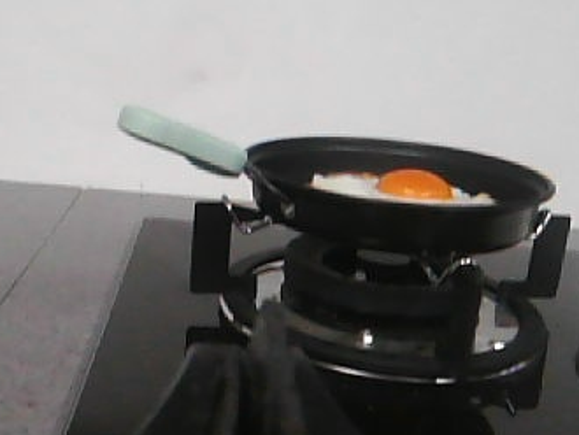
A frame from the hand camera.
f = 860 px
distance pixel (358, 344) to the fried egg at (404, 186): 96 mm
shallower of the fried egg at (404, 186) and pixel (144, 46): the fried egg at (404, 186)
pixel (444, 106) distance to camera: 733 mm
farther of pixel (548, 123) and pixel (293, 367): pixel (548, 123)
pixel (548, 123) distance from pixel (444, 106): 89 mm
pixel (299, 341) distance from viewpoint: 420 mm
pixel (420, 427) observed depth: 370 mm
